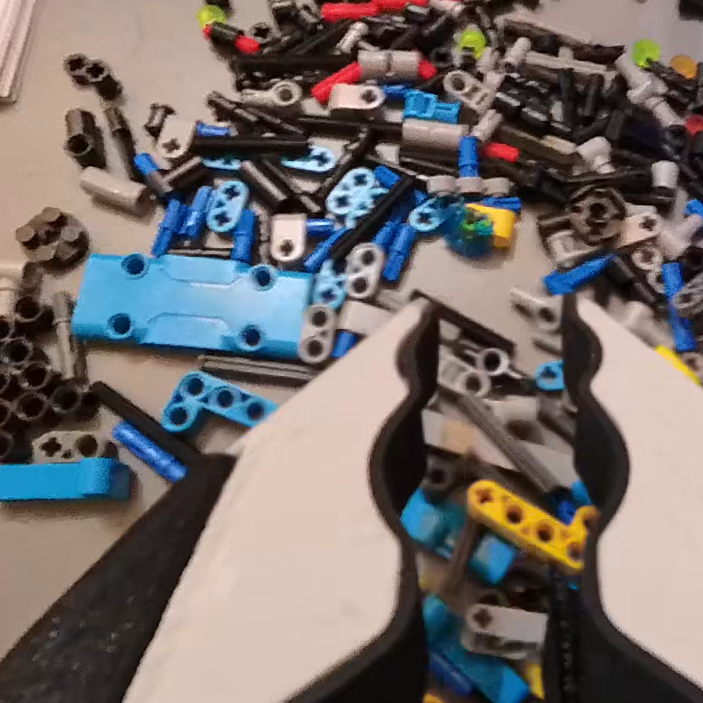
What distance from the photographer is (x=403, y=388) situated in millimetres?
106

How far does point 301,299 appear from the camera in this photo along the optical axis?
19.0 centimetres

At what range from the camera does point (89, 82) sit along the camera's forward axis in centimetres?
22.8

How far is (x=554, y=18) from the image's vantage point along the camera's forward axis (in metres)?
0.215

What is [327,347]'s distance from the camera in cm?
18.5

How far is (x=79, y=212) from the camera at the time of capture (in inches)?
8.51

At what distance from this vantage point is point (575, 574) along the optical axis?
15.5 centimetres

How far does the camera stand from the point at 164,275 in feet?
0.650

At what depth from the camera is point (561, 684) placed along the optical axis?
0.143m
